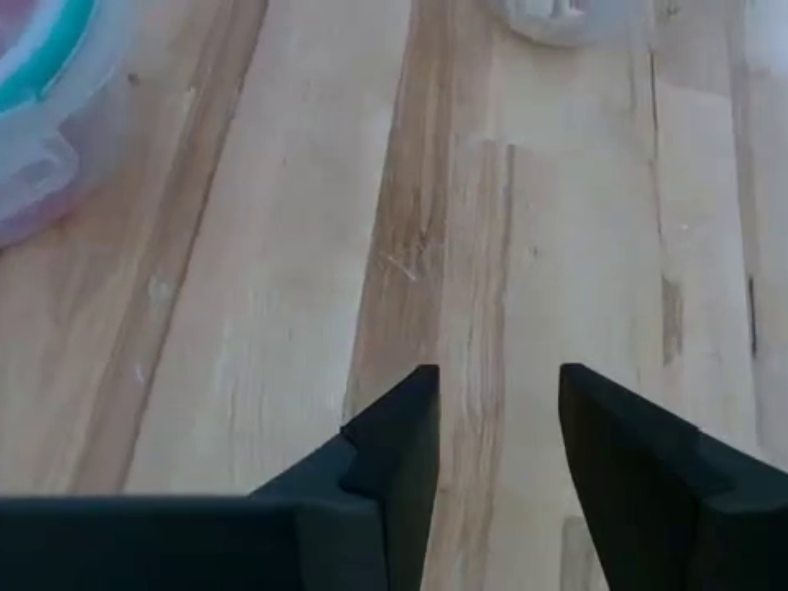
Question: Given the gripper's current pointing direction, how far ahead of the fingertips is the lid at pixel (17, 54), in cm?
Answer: Around 6.1 cm to go.

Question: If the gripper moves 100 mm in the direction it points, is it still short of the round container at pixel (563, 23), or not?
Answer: yes

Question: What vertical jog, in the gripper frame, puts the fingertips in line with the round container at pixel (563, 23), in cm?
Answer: Move 10.0 cm up.

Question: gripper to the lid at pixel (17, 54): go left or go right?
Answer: Pretty sure it's left.

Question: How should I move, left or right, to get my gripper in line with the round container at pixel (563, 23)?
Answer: Right, as far as I can tell.

